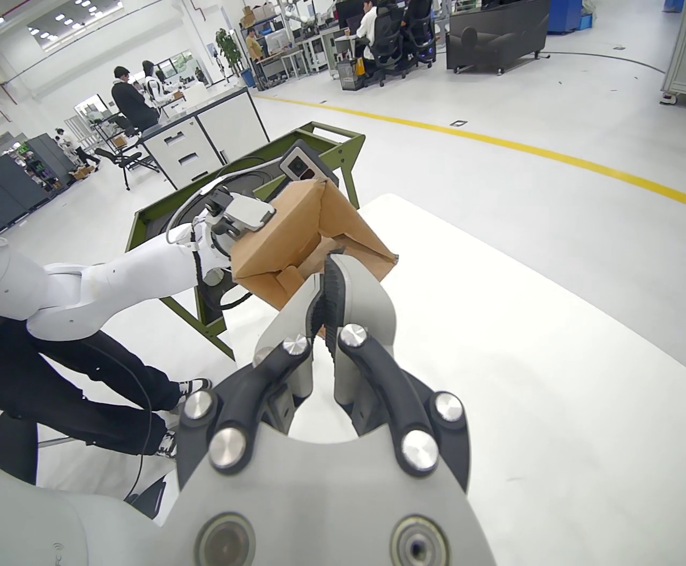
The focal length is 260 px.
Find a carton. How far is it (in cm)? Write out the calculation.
Pixel: (315, 221)
Edge pixels: (266, 301), (356, 210)
Apparent size = sqrt((356 - 266)^2 + (301 - 210)^2) = 128 px
True size ≈ 8.8 cm
Depth = focal length * true size / apparent size = 260 * 8.8 / 128 = 17.9 cm
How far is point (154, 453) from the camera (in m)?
1.017
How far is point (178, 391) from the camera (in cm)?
117.5
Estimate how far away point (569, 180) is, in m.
1.401
